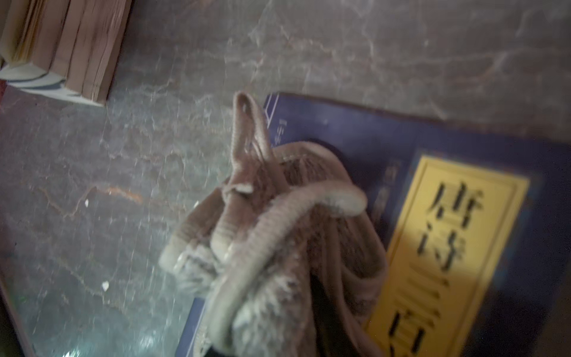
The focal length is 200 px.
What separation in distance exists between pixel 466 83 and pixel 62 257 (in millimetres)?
351

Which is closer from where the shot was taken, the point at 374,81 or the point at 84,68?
the point at 374,81

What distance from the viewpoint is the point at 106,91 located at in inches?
8.13

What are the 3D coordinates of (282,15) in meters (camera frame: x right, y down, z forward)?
(0.001, -0.102, 0.136)

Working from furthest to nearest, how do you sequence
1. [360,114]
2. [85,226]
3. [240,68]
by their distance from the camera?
[85,226] > [240,68] > [360,114]

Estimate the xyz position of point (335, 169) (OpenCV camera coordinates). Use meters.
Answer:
(0.026, -0.003, 0.098)

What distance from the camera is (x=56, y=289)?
203 millimetres

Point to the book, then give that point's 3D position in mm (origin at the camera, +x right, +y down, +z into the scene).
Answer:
(354,139), at (36, -17, 97)

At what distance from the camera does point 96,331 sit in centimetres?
17.2

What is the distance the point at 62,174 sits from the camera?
226 millimetres

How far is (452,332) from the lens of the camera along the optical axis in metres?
0.072

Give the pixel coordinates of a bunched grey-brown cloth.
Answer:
(278, 231)

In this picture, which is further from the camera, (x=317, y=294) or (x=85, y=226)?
(x=85, y=226)

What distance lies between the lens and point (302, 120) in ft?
0.361

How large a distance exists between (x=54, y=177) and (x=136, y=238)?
0.165 m

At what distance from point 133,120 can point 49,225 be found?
161 millimetres

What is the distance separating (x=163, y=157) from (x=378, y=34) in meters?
0.171

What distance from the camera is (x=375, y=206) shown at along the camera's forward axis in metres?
0.090

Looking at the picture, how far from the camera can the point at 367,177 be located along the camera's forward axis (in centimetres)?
9.3
